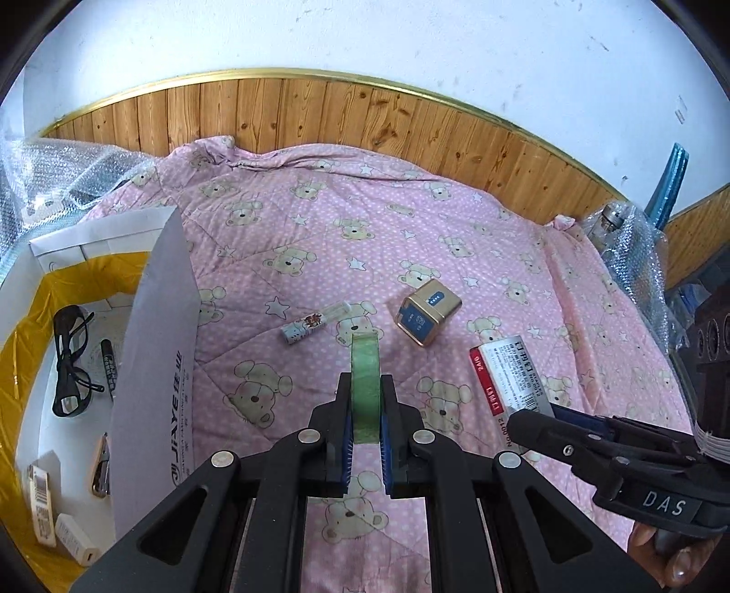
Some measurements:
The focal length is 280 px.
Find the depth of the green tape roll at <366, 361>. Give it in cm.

10.4

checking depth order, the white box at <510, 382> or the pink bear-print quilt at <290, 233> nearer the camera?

white box

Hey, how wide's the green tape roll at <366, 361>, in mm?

10

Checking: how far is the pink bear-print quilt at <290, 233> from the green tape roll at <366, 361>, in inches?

13.1

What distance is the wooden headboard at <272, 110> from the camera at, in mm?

444

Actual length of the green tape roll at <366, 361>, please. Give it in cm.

4.4

